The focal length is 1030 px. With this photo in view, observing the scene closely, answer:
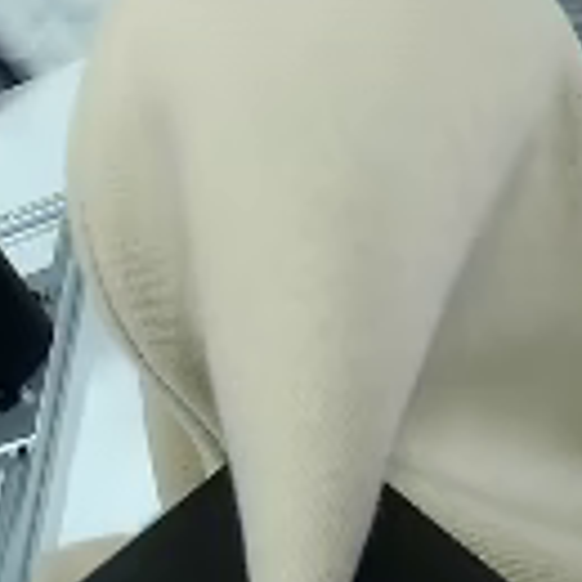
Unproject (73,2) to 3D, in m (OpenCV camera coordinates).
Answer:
(-0.222, -0.295, 1.073)

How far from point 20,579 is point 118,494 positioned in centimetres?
6.9

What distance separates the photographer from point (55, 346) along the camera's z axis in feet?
2.23

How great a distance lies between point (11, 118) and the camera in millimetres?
1077

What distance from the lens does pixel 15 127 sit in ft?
3.46

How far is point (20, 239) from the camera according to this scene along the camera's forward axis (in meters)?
0.85

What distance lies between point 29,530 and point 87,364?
143 millimetres

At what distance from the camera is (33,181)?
3.043 feet

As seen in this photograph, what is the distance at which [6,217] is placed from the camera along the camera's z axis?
890 millimetres

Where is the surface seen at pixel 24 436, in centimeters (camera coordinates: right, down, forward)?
(-16.1, 8.8, 61.6)

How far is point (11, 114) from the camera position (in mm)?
1087

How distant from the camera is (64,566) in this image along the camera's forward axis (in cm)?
50.8

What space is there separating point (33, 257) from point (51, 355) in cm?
17.0

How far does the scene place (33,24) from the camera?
3.566 feet

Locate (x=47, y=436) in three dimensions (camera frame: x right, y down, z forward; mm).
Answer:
(-149, 89, 623)
